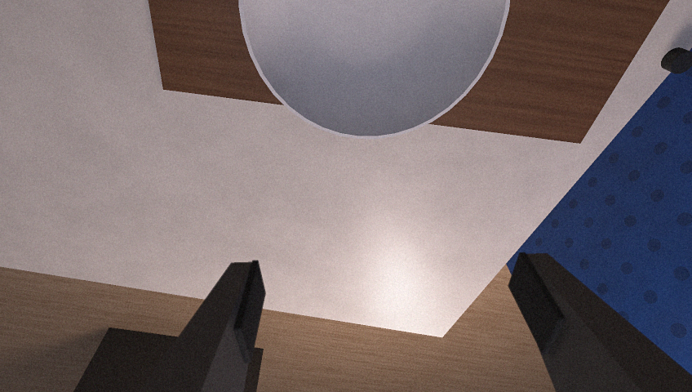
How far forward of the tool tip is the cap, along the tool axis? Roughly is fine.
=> 25 centimeters
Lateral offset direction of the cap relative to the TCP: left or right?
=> right
